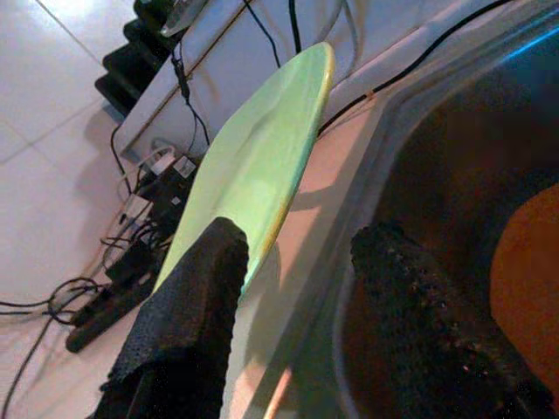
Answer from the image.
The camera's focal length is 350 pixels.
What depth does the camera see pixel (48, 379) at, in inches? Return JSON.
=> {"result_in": 23.5}
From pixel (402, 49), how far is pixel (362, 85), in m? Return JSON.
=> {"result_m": 0.065}
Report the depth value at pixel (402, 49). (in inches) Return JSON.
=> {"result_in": 16.4}
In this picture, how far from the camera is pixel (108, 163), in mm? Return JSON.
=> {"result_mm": 810}
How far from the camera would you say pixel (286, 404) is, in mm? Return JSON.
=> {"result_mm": 186}
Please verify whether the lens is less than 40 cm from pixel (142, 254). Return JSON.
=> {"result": false}
